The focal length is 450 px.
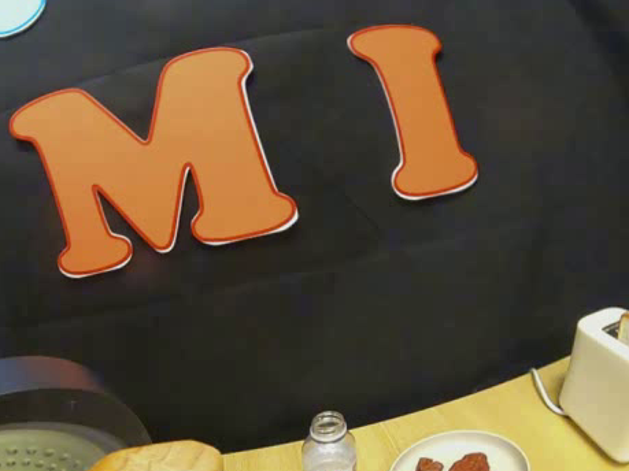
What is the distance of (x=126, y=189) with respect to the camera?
573 mm

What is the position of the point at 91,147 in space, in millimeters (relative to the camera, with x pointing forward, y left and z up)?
(552, 300, 150)

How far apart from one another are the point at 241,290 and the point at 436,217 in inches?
12.83

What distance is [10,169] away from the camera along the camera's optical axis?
1.736ft

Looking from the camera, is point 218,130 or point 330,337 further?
point 330,337

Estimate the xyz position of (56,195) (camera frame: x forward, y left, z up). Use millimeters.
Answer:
(552, 361, 75)

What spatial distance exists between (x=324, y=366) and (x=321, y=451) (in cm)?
24.9

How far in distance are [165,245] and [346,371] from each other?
361 mm

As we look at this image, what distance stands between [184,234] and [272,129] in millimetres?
211

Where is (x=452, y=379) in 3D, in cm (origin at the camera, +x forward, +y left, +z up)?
(71.6, -26.6, -25.8)

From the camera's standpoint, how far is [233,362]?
2.123 ft

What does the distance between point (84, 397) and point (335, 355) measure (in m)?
0.524

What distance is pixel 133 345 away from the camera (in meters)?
0.615

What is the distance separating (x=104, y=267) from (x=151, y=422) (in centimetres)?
31.5

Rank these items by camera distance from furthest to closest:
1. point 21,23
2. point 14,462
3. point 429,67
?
1. point 429,67
2. point 21,23
3. point 14,462

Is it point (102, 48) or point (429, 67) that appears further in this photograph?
point (429, 67)

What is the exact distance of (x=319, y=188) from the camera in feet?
2.061

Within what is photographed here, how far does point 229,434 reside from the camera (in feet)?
2.190

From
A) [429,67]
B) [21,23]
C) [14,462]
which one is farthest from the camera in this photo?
[429,67]

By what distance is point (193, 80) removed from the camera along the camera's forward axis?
0.568 metres

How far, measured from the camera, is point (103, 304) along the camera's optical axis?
23.49 inches

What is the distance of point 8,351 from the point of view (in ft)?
1.899

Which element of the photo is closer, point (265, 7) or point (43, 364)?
point (43, 364)
